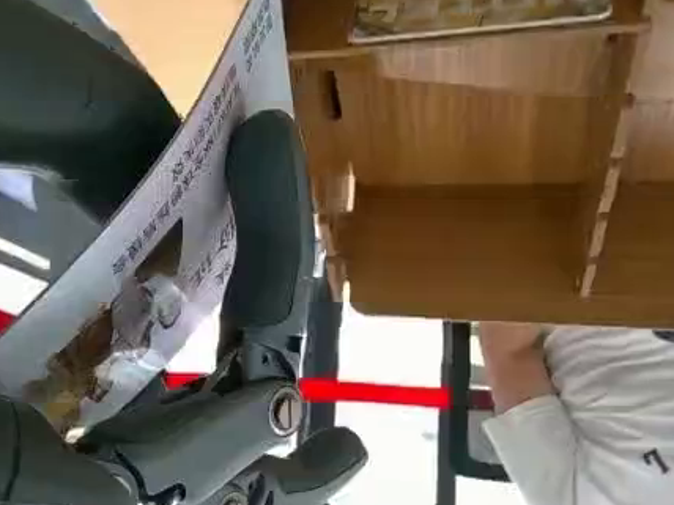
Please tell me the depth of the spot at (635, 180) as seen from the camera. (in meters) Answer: Maybe 0.301 meters.
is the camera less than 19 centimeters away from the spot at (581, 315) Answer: no
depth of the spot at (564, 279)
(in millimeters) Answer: It's roughly 294 millimeters from the lens.
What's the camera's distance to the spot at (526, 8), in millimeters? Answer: Around 153 millimeters.
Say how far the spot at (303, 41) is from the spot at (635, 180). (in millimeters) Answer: My estimate is 164 millimeters.
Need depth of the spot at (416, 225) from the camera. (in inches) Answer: Depth: 12.3 inches.
